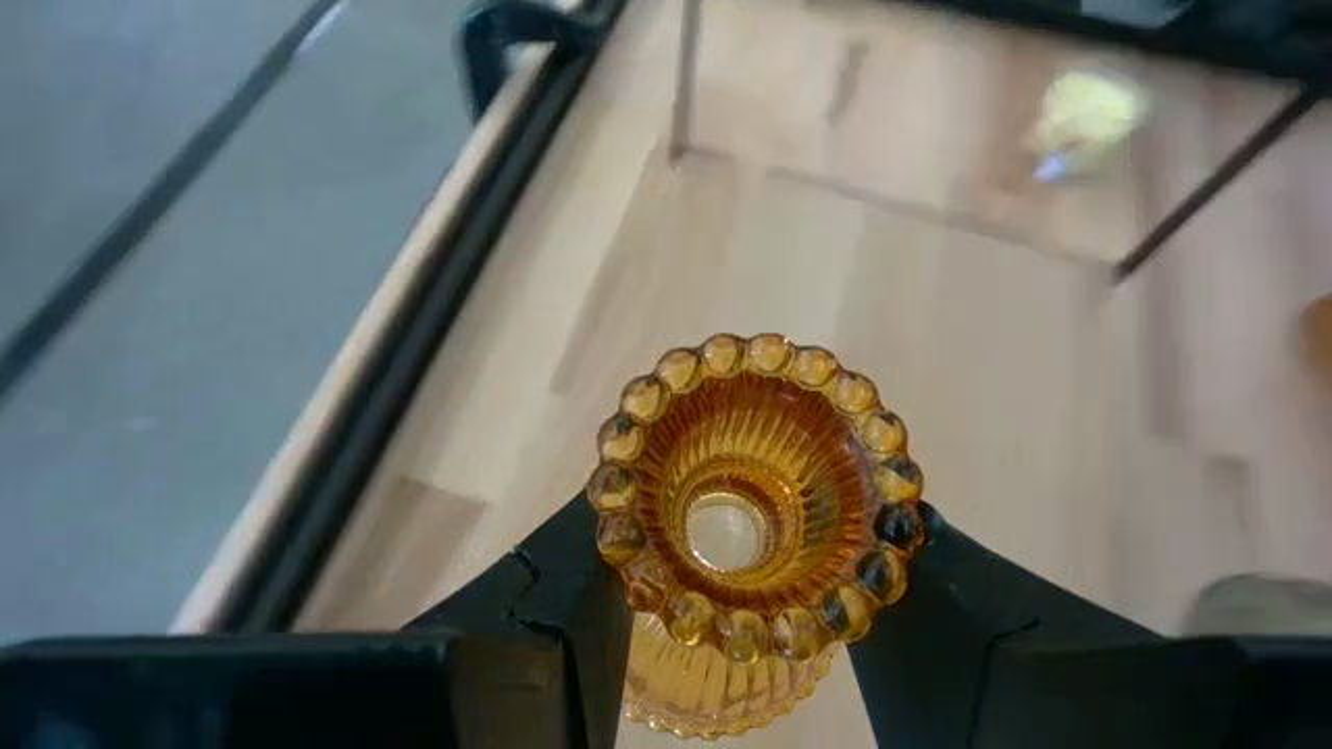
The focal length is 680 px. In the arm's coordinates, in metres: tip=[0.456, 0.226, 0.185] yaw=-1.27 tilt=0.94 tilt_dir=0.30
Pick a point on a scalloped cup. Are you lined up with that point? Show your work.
Scalloped cup: at (846, 616)
Where the gripper would land if it went straight down: (733, 498)
Gap right in the picture ≈ 0.009 m
Gap up in the picture ≈ -0.025 m
Picture right, in the arm's axes = (cos(yaw), sin(yaw)) = (cos(-1.27), sin(-1.27)) = (0.296, -0.955)
Picture up, in the arm's axes = (-sin(yaw), cos(yaw)) = (0.955, 0.296)
Move = gap right * picture right + gap up * picture up = 0.009 * (0.296, -0.955) + (-0.025) * (0.955, 0.296) = (-0.021, -0.016) m
Target = tip + move = (0.456, 0.226) + (-0.021, -0.016) = (0.435, 0.210) m
Distance to move = sqrt((-0.021)^2 + (-0.016)^2) = 0.026 m
Lined up (within 0.02 m)? 0.026 >= 0.02, so no
